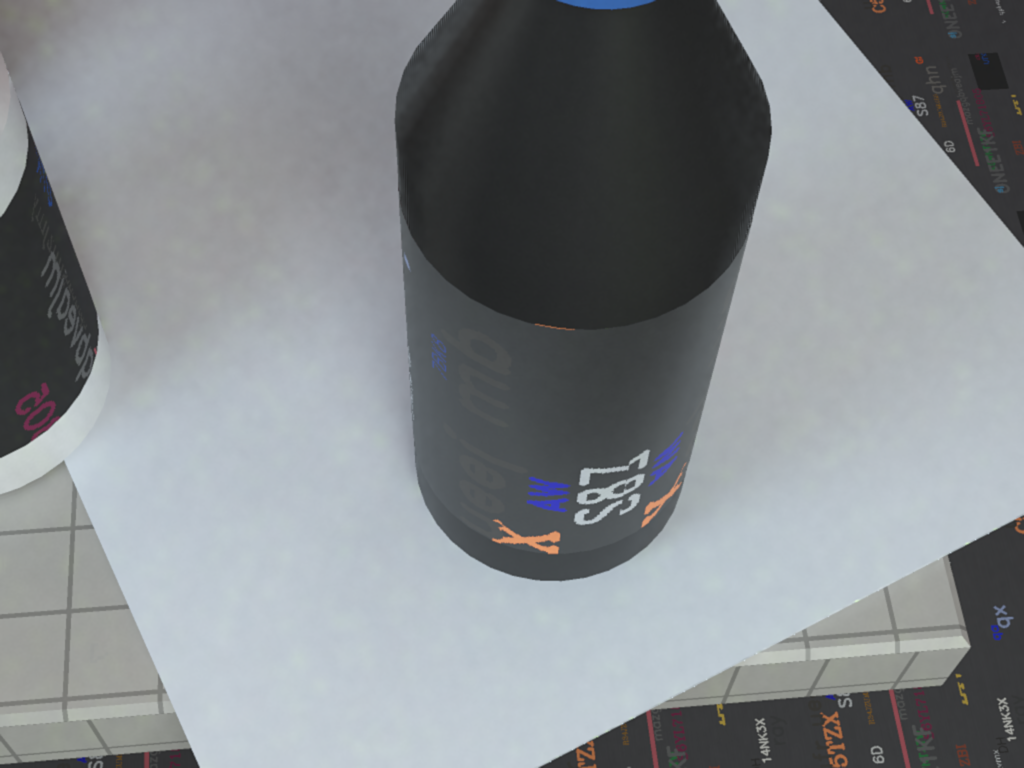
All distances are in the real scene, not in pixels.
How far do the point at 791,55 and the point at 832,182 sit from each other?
43 millimetres

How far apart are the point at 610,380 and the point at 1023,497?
0.445 ft

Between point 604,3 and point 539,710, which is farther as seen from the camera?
point 539,710

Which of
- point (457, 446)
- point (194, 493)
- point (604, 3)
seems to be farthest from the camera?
point (194, 493)

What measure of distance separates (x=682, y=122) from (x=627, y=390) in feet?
0.196

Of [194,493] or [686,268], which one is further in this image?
[194,493]

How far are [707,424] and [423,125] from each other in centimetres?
14.4

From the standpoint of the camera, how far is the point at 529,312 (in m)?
0.260

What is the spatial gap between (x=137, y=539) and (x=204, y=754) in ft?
0.171

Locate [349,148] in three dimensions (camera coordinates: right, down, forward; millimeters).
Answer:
(-42, -60, 412)

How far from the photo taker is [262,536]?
35.6cm

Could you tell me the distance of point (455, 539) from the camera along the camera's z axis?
354 mm

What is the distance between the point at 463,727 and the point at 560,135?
0.148 metres

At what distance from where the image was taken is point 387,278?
0.392 m

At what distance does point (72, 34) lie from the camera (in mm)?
428

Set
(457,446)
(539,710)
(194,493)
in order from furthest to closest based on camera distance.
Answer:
(194,493)
(539,710)
(457,446)

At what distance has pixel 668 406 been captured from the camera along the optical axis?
0.297 m

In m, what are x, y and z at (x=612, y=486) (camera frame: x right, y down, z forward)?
(0.020, 0.020, 0.316)

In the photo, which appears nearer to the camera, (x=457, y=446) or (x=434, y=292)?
(x=434, y=292)

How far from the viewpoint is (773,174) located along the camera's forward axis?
1.347ft

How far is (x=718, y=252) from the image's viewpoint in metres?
0.259

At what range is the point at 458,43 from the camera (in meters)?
0.244

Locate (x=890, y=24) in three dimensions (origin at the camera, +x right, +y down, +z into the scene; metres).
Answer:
(0.331, -0.314, 1.401)
